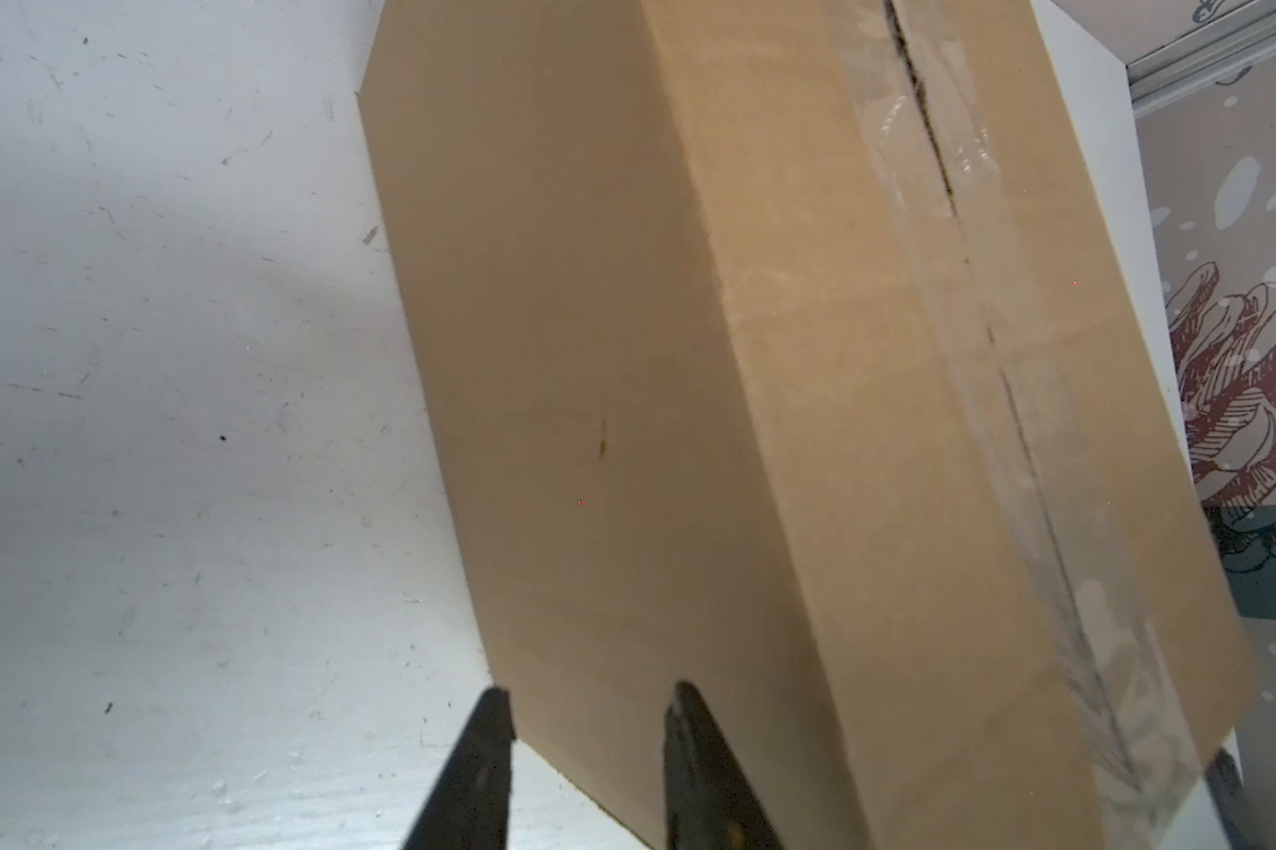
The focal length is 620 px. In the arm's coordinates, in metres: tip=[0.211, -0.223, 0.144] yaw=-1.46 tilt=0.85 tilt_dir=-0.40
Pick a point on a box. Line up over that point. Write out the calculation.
Box: at (814, 471)
Where the gripper would land: (384, 611)
Gap right in the image: about 0.026 m
Gap up in the image: about 0.032 m
Image right, in the arm's axes = (cos(yaw), sin(yaw)) = (cos(-1.46), sin(-1.46)) = (0.111, -0.994)
Image up, in the arm's axes = (-sin(yaw), cos(yaw)) = (0.994, 0.111)
Move = gap right * image right + gap up * image up = 0.026 * (0.111, -0.994) + 0.032 * (0.994, 0.111) = (0.035, -0.022) m
Target = tip + move = (0.211, -0.223) + (0.035, -0.022) = (0.246, -0.245) m
Length of the move = sqrt(0.035^2 + (-0.022)^2) = 0.041 m
Lined up to begin with (within 0.02 m)? 0.041 >= 0.02, so no
